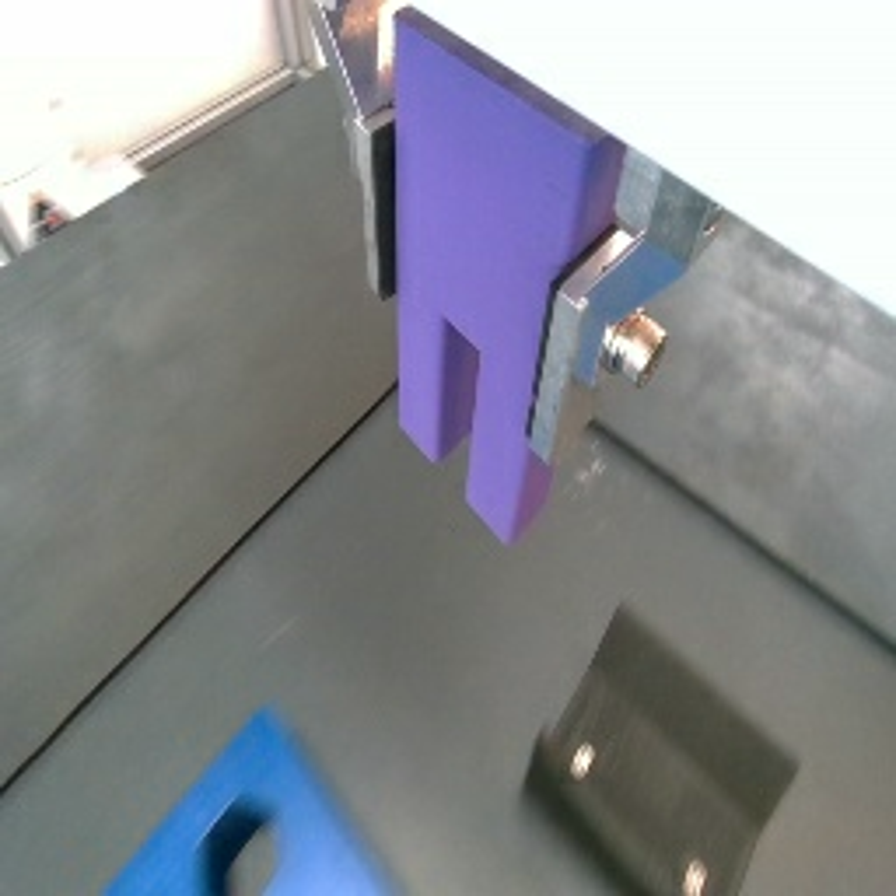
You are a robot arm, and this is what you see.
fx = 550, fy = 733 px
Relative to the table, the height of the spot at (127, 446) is eight centimetres.
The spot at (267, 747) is five centimetres above the table.
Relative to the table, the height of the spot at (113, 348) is eleven centimetres.
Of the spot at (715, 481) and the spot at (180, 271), the spot at (715, 481) is lower.
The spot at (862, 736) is zero centimetres above the table.
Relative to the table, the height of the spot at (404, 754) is zero centimetres.
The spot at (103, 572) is four centimetres above the table.
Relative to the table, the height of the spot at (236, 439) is four centimetres.
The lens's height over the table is thirty-seven centimetres.
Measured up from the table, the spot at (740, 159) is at thirty-four centimetres.
